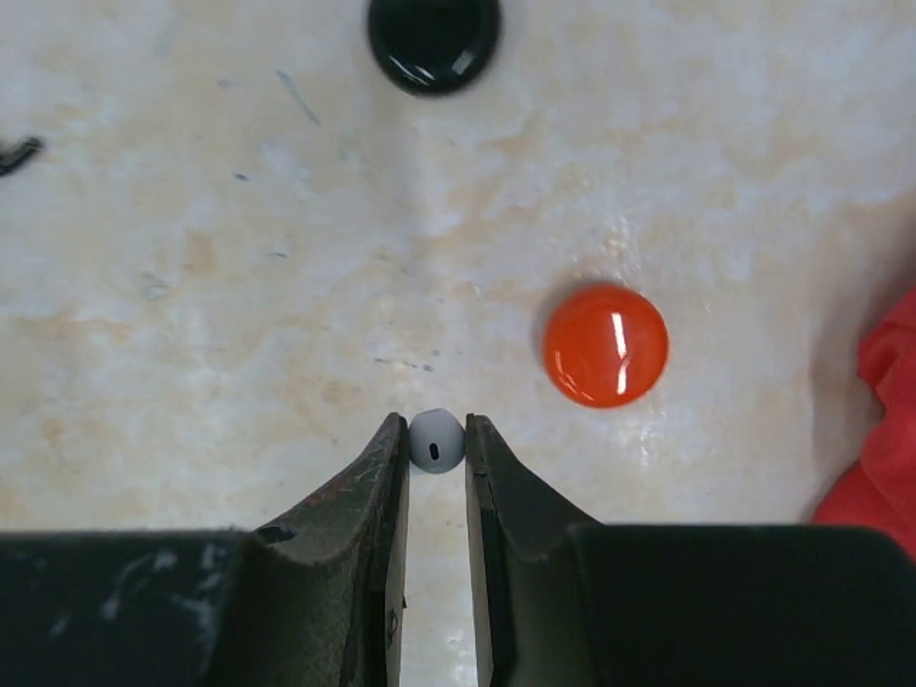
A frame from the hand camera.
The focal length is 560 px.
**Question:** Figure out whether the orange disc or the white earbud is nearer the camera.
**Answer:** It looks like the white earbud is nearer.

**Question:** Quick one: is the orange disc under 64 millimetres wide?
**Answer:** yes

